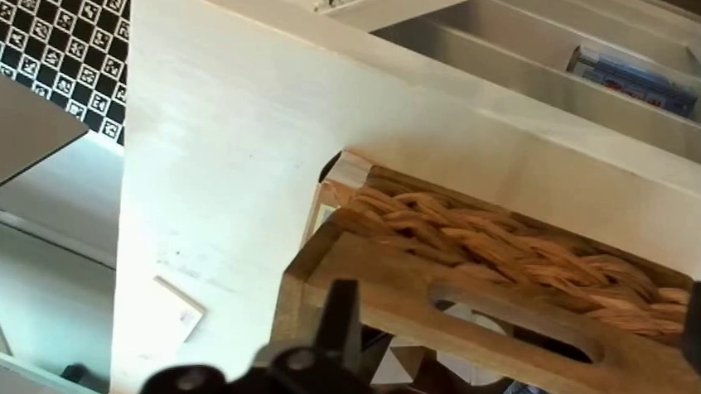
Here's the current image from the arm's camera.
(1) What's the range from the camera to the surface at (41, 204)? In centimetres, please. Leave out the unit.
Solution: 83.4
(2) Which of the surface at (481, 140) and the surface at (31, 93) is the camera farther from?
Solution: surface at (31, 93)
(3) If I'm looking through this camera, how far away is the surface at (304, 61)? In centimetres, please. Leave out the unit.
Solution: 39.9
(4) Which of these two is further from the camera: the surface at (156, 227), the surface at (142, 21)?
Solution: surface at (156, 227)
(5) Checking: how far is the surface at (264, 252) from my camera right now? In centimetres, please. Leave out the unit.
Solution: 47.9
